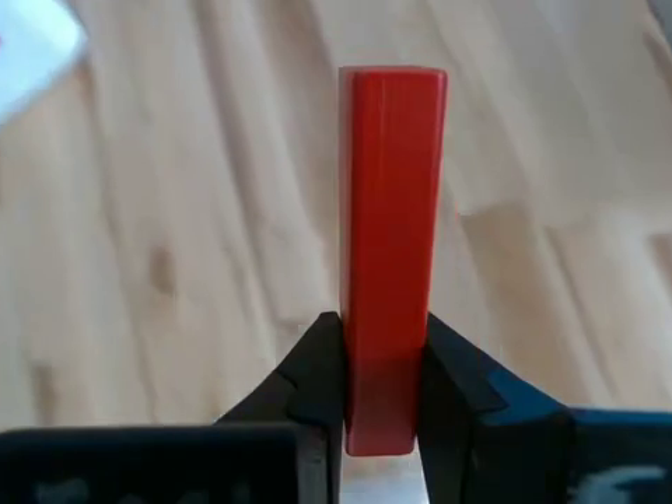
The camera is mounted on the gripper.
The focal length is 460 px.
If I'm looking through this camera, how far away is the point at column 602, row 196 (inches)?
11 inches
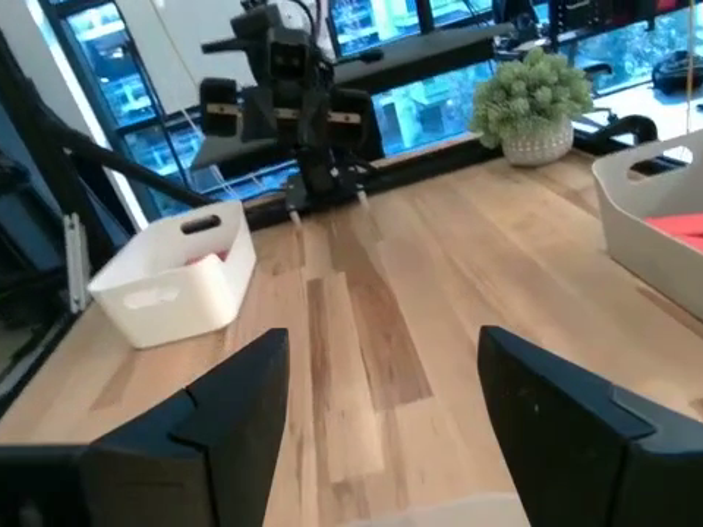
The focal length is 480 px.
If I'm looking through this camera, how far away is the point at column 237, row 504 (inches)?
3 inches
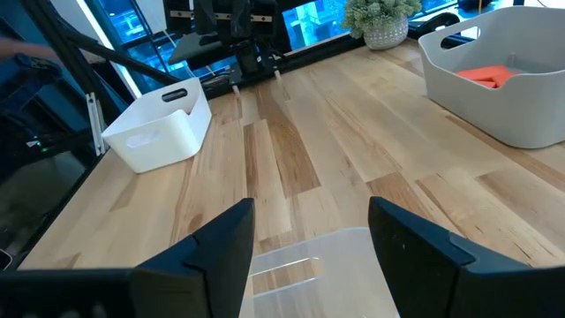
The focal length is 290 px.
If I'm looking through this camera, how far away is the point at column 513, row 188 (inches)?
10 inches
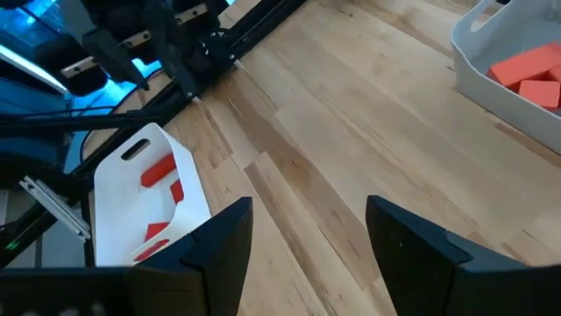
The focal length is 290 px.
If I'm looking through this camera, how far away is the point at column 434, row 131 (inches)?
13 inches
